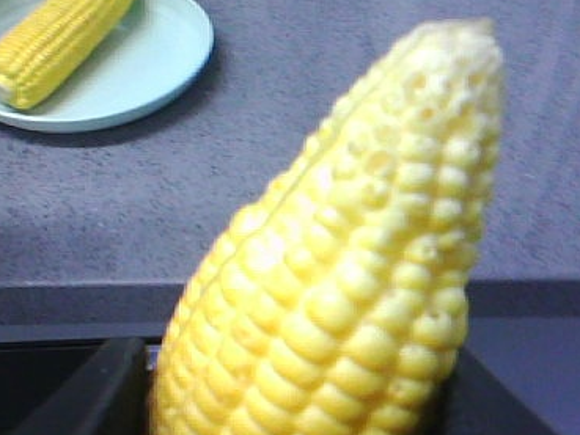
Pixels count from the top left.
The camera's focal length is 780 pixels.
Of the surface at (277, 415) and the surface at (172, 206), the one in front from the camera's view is the surface at (277, 415).
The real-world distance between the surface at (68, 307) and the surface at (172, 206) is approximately 8.9 cm.
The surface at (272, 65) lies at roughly 60.5 cm from the camera.
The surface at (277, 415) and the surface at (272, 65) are 53.0 cm apart.
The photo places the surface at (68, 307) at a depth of 47.8 cm.
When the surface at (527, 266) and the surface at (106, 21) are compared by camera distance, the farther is the surface at (106, 21).
